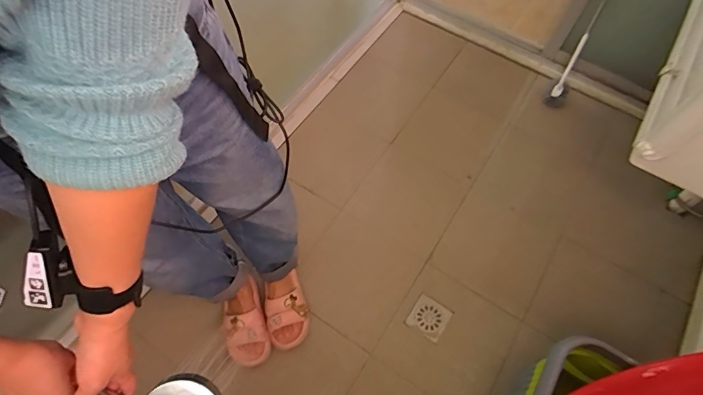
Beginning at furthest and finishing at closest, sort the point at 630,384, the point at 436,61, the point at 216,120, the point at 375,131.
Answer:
the point at 436,61, the point at 375,131, the point at 630,384, the point at 216,120

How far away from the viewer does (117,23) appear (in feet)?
0.64

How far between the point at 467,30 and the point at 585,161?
25.89 inches

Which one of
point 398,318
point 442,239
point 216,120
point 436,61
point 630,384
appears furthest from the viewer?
point 436,61

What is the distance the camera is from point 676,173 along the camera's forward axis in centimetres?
72.3

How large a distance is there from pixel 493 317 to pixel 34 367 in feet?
3.18

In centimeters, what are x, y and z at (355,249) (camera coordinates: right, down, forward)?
(1.2, 15.3, 115.3)

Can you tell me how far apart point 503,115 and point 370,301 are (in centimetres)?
86.7

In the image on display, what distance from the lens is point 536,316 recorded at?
1.04 m

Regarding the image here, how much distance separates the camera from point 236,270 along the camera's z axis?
0.93 m

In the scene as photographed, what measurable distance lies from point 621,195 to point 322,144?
0.98 meters

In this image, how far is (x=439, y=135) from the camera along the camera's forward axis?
137.9cm

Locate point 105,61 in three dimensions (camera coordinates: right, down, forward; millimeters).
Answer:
(-128, -71, 205)

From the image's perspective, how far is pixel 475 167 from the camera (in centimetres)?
129.6

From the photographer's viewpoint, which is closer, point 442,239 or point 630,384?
point 630,384

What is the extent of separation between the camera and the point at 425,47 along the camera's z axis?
153.4 centimetres

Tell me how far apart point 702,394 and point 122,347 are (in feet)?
2.94

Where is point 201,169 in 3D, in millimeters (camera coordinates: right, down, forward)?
(-217, -40, 571)

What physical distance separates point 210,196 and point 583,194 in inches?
45.74

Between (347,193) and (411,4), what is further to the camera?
(411,4)

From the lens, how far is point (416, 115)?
1427 mm

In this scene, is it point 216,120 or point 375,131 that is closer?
point 216,120

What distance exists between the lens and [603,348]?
80.9 cm
